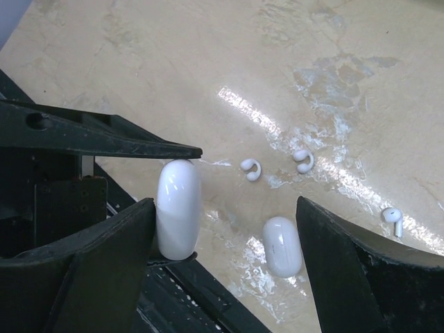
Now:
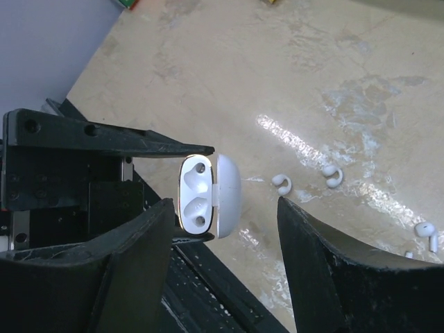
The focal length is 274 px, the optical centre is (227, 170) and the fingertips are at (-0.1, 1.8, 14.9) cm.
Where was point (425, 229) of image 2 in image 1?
[392, 216]
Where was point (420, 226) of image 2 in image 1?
[387, 212]
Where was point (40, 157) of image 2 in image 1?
out of view
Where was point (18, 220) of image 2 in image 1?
out of view
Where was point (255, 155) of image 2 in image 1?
[222, 137]
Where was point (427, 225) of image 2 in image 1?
[394, 212]
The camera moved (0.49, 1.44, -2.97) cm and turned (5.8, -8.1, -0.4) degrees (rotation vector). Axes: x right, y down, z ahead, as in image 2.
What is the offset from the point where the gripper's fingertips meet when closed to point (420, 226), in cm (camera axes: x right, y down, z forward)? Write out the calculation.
Match in image 1: (387, 212)
Lens distortion: small
With the camera's turn undone = (387, 212) rotated by (-5.8, 8.1, 0.4) degrees = (448, 248)
Shift in x = 448 - 420 = 28 px
Pixels from centre = 448 - 227 = 221 px
Depth = (focal length · move right - pixels from centre · move ahead) / shift = (274 · 0.49 - 221 · (-2.97)) / 28 = (134.26 - (-656.37)) / 28 = 790.63 / 28 = 28.2 cm
Right of the camera ≈ 20.1 cm
Down from the camera ≈ 5.8 cm
From the fingertips = (right, down, depth) - fingertips = (20.1, 5.8, 28.2) - (-0.1, 1.8, 14.9) = (20.2, 4.0, 13.3) cm
Would closing now pinch that exact spot? no
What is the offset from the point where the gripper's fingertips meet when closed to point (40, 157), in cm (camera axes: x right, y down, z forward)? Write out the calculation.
Match in image 1: out of view, so can't triangulate
Depth ≈ 17.3 cm
Right of the camera ≈ -12.0 cm
Down from the camera ≈ -0.8 cm
From the fingertips = (right, down, depth) - fingertips = (-12.0, -0.8, 17.3) - (-0.1, 1.8, 14.9) = (-11.9, -2.6, 2.4) cm
Would closing now pinch that exact spot? no
